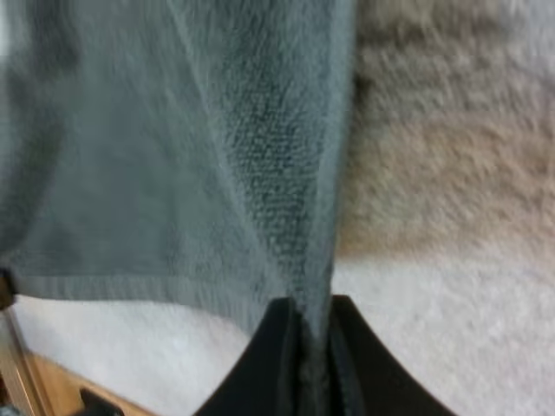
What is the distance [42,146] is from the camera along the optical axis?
0.268m

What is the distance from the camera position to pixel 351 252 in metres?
0.199

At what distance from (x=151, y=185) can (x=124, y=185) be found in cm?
2.0

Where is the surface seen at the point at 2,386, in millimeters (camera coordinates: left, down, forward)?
(352, 214, 664)

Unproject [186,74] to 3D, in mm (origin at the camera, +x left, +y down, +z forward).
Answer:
(32, -47, 177)

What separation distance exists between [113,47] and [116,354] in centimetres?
27.0

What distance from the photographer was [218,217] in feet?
0.618

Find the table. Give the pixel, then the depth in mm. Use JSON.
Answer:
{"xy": [44, 382], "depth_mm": 587}

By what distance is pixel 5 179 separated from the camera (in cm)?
29.7

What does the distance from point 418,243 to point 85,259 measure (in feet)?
0.617

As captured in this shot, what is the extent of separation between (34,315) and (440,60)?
19.19 inches

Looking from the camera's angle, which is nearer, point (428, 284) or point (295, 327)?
point (295, 327)

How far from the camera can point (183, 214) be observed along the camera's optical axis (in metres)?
0.210

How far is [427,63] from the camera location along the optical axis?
15.4 centimetres

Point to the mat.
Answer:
[452,329]

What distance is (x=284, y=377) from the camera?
61 millimetres

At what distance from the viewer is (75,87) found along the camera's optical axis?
22.9 centimetres

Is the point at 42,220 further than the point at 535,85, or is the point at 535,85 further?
the point at 42,220

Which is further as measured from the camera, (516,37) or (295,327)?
(516,37)
